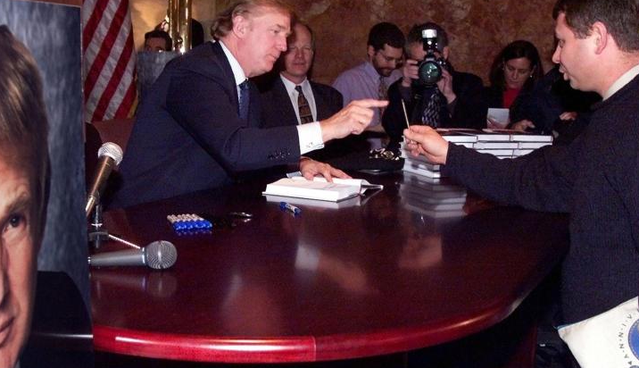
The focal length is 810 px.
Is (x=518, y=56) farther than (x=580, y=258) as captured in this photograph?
Yes

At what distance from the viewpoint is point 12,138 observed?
0.86 m

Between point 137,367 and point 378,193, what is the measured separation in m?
0.99

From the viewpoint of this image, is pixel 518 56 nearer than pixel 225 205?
No

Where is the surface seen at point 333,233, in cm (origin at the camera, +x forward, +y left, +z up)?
(193, -3, -12)

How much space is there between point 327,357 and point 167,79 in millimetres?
1711

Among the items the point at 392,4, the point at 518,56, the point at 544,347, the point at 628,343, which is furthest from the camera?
the point at 392,4

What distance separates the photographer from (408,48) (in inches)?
193

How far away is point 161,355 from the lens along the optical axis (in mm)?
1162

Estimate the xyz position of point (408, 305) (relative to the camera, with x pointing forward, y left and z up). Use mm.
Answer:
(1363, -148, -204)

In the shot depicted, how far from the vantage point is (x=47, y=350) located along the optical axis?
96cm

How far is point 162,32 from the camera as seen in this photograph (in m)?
5.87

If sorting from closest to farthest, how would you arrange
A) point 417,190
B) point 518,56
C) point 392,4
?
point 417,190
point 518,56
point 392,4

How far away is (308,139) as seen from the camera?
2538mm

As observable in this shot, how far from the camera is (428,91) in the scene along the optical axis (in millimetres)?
4465

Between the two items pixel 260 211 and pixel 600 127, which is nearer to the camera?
pixel 600 127

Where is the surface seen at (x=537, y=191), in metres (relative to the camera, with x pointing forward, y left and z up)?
(2.30, -0.61, -0.02)

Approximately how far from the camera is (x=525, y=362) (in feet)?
10.2

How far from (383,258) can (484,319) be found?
374mm

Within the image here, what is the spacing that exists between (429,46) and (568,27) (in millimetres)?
2368

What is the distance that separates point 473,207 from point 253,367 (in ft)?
2.82

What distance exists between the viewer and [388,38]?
5.48m

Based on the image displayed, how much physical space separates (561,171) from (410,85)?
8.56 feet
